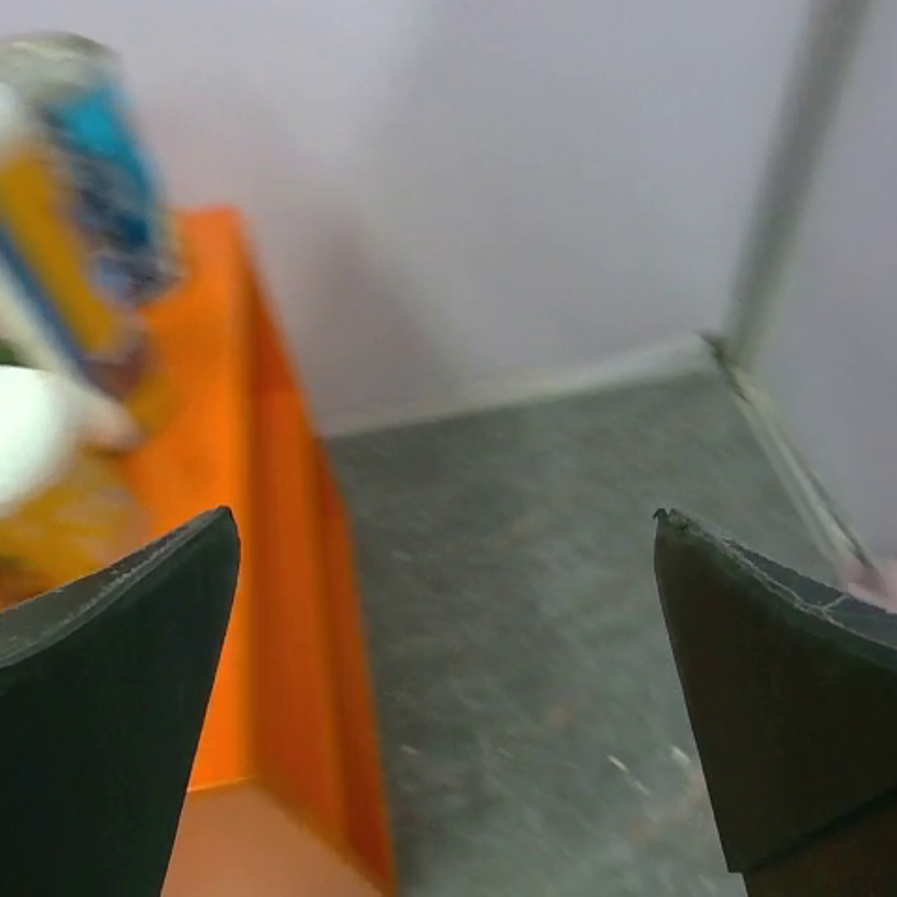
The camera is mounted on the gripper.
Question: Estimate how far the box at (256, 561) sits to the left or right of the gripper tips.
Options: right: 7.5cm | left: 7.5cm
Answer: left: 7.5cm

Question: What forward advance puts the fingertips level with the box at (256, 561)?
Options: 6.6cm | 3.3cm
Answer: 6.6cm

